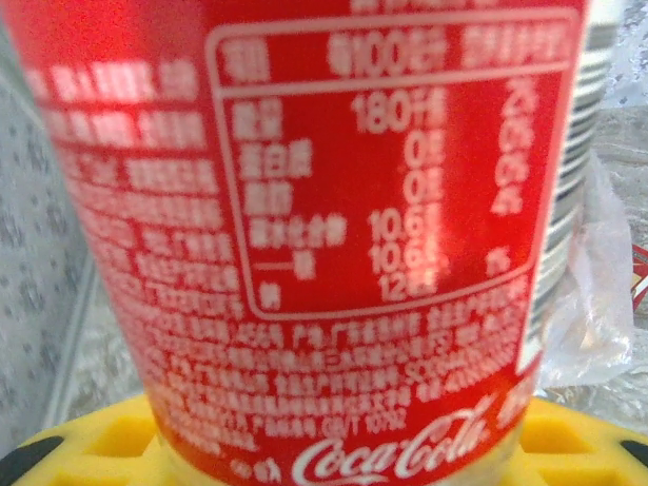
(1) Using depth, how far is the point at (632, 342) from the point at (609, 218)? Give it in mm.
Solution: around 68 mm
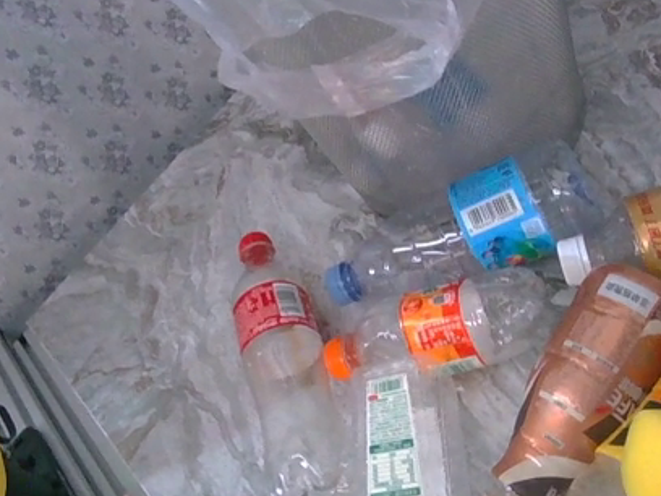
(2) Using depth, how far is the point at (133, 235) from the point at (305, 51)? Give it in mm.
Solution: around 439 mm
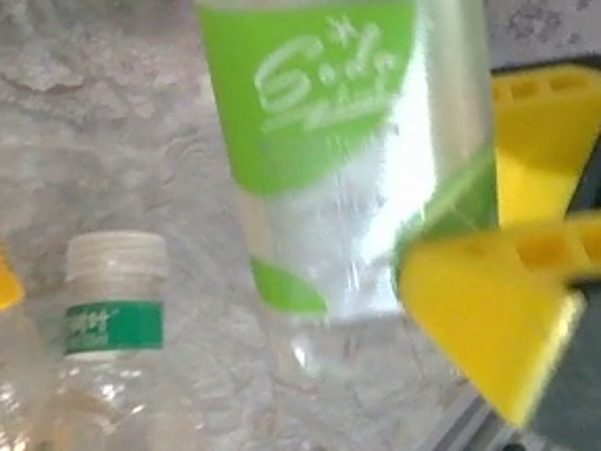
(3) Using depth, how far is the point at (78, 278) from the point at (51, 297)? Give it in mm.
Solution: around 33 mm
